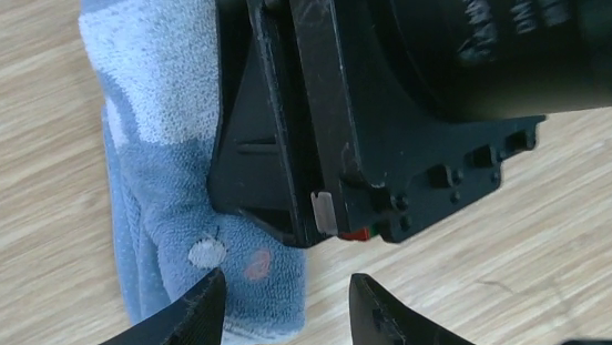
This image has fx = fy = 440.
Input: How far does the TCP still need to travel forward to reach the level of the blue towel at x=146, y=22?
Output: 6.1 centimetres.
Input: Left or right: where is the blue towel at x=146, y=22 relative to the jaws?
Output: Left.
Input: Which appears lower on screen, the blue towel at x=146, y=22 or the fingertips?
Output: The fingertips.
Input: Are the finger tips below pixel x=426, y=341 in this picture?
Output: No.
